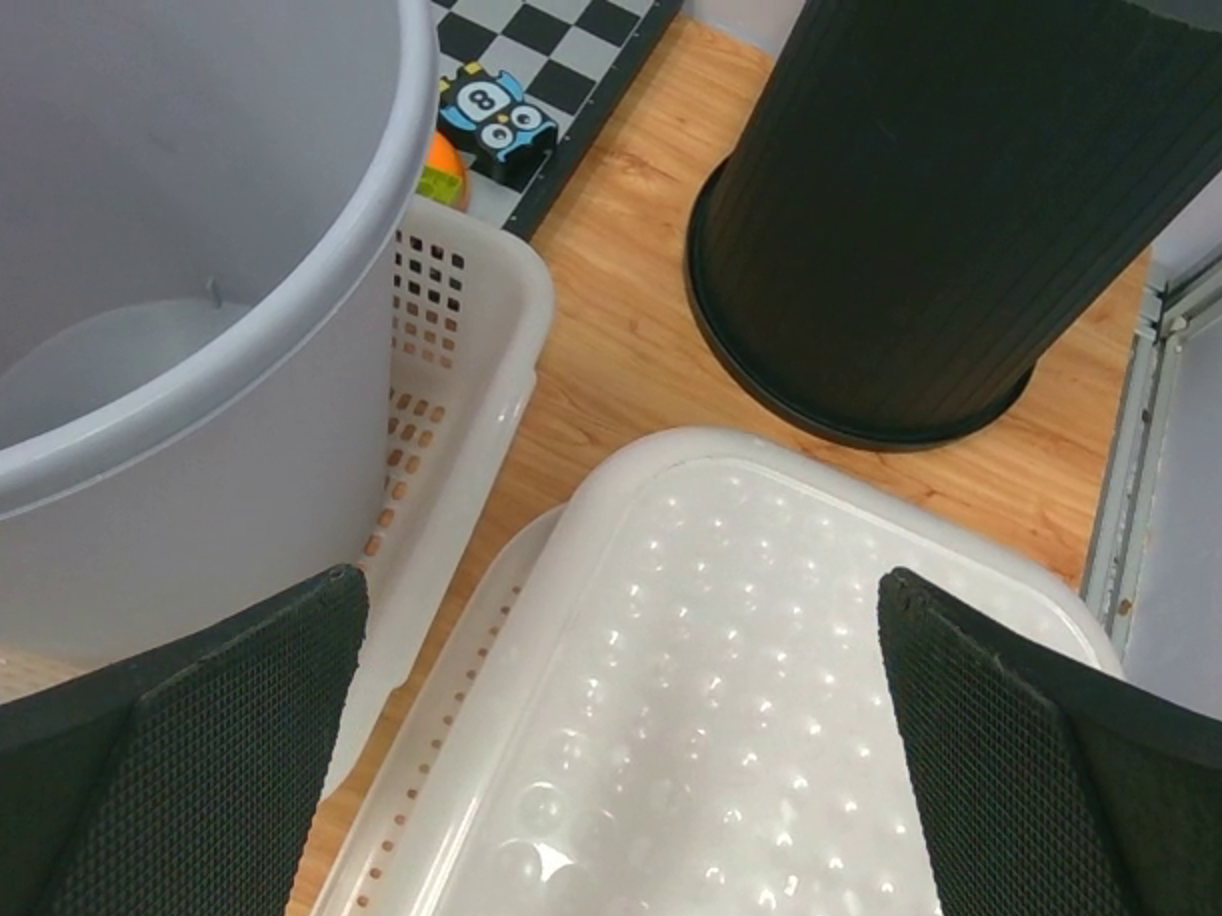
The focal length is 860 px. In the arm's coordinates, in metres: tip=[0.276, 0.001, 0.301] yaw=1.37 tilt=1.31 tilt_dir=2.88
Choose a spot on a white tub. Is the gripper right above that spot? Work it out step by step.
White tub: pixel (99, 155)
Going straight down, the gripper lands at: (544, 718)
Error right in the image ~ -0.195 m
Error up in the image ~ 0.225 m
Image right, in the arm's axes = (cos(yaw), sin(yaw)) = (cos(1.37), sin(1.37)) = (0.199, 0.980)
Image up, in the arm's axes = (-sin(yaw), cos(yaw)) = (-0.980, 0.199)
Move = error right * image right + error up * image up = -0.195 * (0.199, 0.980) + 0.225 * (-0.980, 0.199) = (-0.259, -0.146) m
New position = tip + move = (0.276, 0.001) + (-0.259, -0.146) = (0.017, -0.145) m
Length of the move = sqrt((-0.259)**2 + (-0.146)**2) = 0.297 m
Lined up (within 0.02 m)? 0.297 >= 0.02, so no
